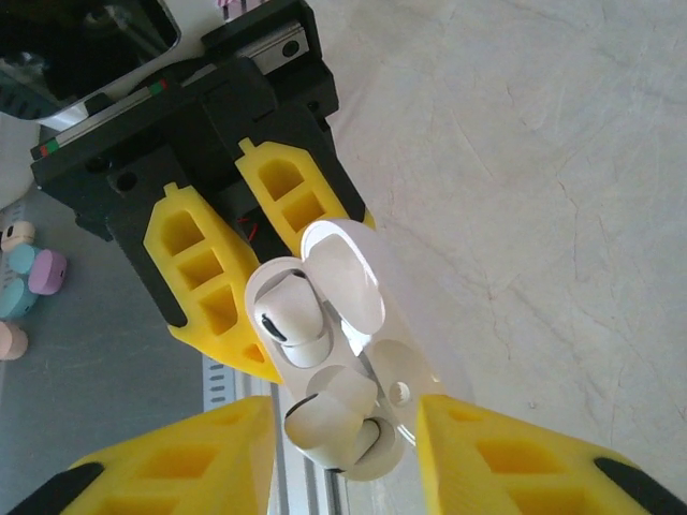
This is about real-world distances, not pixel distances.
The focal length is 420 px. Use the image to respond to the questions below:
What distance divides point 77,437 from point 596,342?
21.67 inches

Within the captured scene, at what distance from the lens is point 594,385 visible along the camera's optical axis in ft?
1.019

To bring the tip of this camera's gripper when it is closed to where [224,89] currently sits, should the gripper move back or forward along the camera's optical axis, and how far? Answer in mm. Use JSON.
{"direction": "forward", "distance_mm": 26}

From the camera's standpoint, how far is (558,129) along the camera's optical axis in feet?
1.214

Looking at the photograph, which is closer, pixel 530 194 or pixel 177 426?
pixel 177 426

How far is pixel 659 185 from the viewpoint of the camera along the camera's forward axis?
32.8 centimetres

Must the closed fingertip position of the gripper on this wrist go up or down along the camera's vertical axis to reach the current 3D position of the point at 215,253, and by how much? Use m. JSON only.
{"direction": "up", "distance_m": 0.037}

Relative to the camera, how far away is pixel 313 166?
0.119 metres

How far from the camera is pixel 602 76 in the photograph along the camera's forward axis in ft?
1.204

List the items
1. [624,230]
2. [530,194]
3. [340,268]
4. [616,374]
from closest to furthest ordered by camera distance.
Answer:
1. [340,268]
2. [616,374]
3. [624,230]
4. [530,194]

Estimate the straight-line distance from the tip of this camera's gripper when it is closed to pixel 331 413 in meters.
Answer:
0.004

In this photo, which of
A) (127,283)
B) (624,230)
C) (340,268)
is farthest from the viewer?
(127,283)

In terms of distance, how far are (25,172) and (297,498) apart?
598mm

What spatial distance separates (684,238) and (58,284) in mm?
684

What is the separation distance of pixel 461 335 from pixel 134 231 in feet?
0.977

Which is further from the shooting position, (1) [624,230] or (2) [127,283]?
(2) [127,283]

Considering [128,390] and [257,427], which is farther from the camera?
[128,390]

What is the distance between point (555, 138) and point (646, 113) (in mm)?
70

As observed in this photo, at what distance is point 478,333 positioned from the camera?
13.84 inches

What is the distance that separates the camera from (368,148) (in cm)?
44.1

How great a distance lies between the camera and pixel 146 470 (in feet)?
0.216

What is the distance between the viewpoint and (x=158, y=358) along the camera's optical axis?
18.84 inches

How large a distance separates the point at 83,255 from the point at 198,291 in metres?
0.548

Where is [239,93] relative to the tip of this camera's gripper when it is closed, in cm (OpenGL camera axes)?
(-2.9, 8.2, -2.6)

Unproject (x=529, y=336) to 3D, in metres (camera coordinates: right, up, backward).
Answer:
(0.153, -0.062, -0.336)

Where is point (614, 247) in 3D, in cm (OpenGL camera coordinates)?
(21.7, 0.9, -32.9)

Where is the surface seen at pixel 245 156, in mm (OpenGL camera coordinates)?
(-26, 29, -119)
